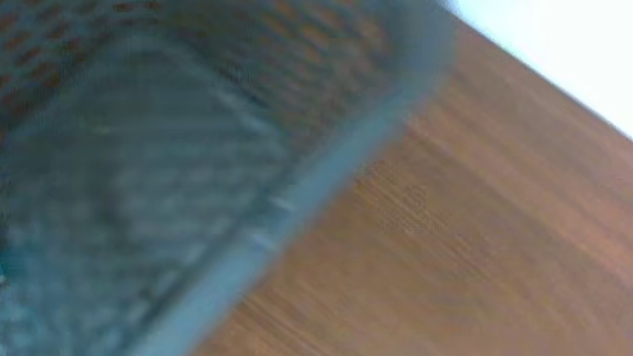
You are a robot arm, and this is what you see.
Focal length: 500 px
[INFO] the spot at pixel (528, 350) depth value: 51.7 centimeters
[INFO] closest between the spot at pixel (305, 167) and the spot at pixel (473, 286): The spot at pixel (305, 167)
[INFO] farther from camera (the spot at pixel (360, 115) vs the spot at pixel (441, 194)): The spot at pixel (441, 194)
[INFO] the spot at pixel (193, 182) ↔ the spot at pixel (360, 115) distance: 26.9 centimeters
